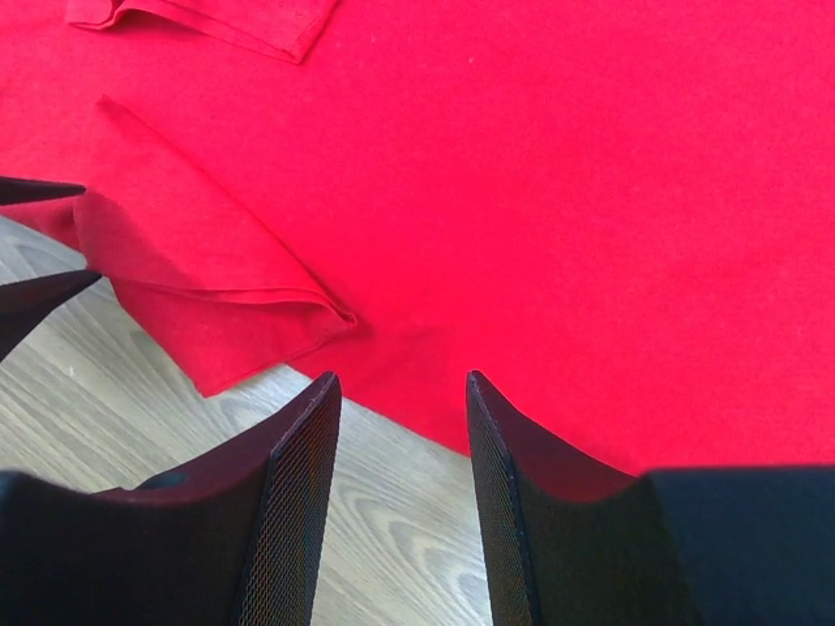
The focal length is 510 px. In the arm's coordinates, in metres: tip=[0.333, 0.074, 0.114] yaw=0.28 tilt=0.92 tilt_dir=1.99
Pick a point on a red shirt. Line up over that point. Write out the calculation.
Red shirt: pixel (548, 170)
Where the gripper would land: (444, 363)
Offset right in the image ≈ 0.050 m
Offset up in the image ≈ 0.090 m
Image right, in the arm's axes = (cos(yaw), sin(yaw)) = (cos(0.28), sin(0.28)) = (0.961, 0.276)
Image up, in the arm's axes = (-sin(yaw), cos(yaw)) = (-0.276, 0.961)
Move = offset right × image right + offset up × image up = 0.050 × (0.961, 0.276) + 0.090 × (-0.276, 0.961) = (0.023, 0.100) m
Goal = tip + move = (0.333, 0.074) + (0.023, 0.100) = (0.356, 0.174) m
Distance to move = √(0.023² + 0.100²) = 0.103 m
Lined up already (within 0.02 m)? 0.103 ≥ 0.02, so no
